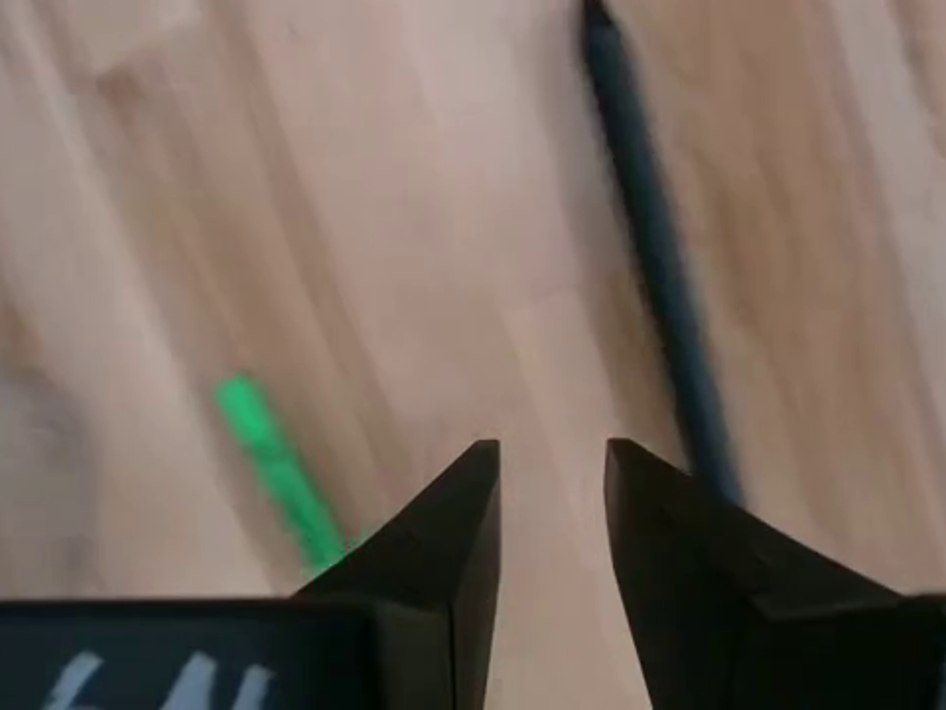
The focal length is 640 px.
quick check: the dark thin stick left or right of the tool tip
Right
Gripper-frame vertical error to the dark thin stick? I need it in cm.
Up by 3.1 centimeters
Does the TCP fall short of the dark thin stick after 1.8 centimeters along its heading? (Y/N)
Y
